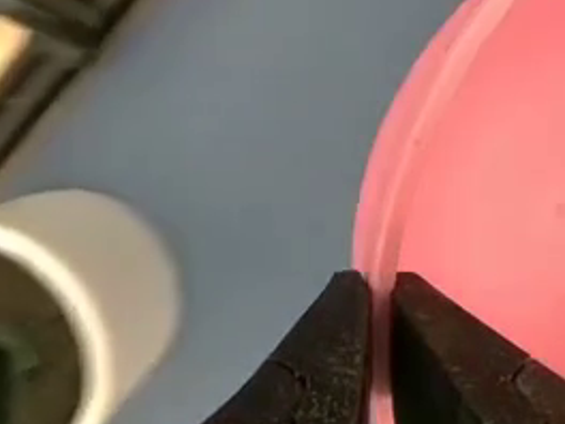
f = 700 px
Depth estimate for the spot at pixel (221, 343), please. Give it in cm.
Answer: 31.1cm
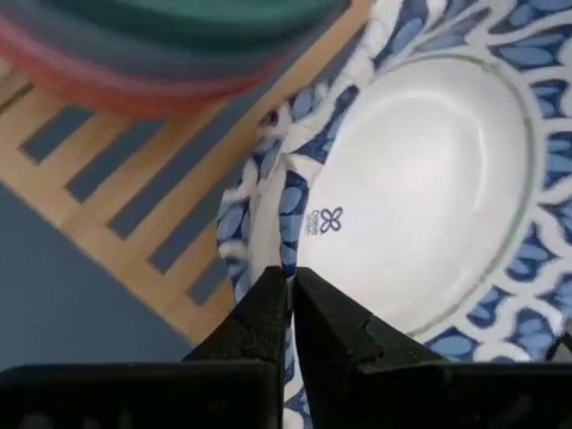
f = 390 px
Depth estimate for the spot at pixel (353, 134), please. Give it in cm.
Answer: 15.7cm
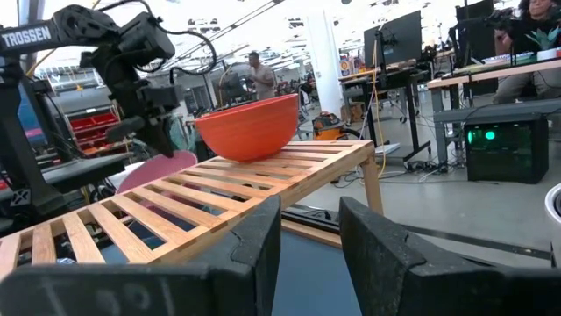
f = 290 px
Depth estimate for the spot at pixel (327, 262), please. Give it in cm.
Answer: 40.6cm
